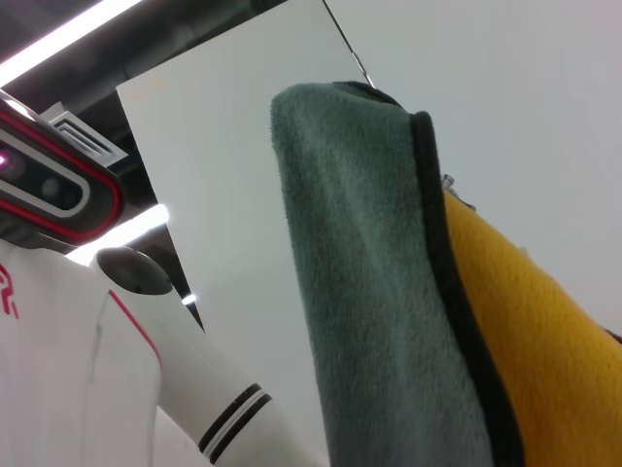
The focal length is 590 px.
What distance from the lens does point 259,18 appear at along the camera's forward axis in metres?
0.980

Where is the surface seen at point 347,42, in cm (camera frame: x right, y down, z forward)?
(4.7, -30.3, 92.9)

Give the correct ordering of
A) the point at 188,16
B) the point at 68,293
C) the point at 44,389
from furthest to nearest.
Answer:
the point at 188,16, the point at 68,293, the point at 44,389

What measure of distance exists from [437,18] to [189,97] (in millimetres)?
413

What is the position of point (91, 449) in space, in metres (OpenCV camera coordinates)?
(-0.115, 0.110, 0.304)

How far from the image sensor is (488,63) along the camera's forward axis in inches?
33.88

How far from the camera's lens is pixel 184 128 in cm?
95.5

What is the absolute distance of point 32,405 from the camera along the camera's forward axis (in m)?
0.274

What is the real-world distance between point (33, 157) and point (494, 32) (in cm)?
75.3

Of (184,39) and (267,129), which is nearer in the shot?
(267,129)

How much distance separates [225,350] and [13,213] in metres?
0.569

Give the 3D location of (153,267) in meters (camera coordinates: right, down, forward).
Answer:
(-0.141, 0.027, 0.504)

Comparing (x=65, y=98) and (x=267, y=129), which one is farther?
(x=65, y=98)

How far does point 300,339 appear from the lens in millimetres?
810

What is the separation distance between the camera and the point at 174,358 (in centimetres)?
45.6

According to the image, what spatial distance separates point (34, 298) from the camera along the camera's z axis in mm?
307

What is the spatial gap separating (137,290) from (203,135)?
532 millimetres

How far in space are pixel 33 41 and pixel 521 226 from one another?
281.2cm

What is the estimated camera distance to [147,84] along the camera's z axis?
0.998 metres

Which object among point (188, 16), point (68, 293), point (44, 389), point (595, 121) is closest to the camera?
point (44, 389)

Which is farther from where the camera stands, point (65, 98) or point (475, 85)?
point (65, 98)

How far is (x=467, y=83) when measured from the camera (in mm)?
860

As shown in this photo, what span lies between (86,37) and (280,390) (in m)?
2.719
